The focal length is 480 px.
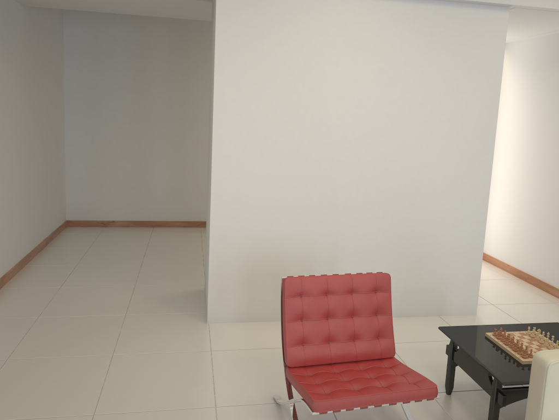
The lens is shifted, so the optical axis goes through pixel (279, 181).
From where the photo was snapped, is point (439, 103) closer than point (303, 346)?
No

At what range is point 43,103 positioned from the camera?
19.2 ft

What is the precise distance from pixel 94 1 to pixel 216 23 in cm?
172

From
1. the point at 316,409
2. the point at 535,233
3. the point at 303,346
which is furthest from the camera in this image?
the point at 535,233

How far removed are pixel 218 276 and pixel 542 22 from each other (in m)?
3.90

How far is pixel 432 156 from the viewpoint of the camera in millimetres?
4208

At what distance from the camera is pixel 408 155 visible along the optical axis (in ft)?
13.7

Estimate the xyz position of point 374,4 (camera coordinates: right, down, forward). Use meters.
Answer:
(0.77, -1.44, 3.93)

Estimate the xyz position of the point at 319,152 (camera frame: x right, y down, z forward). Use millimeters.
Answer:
(329, -242, 4022)

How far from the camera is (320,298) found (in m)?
2.87

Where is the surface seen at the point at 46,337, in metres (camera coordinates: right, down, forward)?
(-1.78, 1.19, 3.69)

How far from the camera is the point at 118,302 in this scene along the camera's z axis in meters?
4.40

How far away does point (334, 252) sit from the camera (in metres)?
4.17

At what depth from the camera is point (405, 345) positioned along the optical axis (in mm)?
3824

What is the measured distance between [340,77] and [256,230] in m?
1.43

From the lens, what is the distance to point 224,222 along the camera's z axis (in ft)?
13.0

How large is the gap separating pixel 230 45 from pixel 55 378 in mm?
2644

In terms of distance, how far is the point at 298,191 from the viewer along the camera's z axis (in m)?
4.03

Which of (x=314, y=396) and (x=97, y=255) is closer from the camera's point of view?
(x=314, y=396)

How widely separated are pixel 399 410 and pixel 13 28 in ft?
15.9

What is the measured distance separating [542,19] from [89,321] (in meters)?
4.88

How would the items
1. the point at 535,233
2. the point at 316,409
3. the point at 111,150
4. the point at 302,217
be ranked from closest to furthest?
the point at 316,409 < the point at 302,217 < the point at 535,233 < the point at 111,150

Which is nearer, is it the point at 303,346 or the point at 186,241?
the point at 303,346
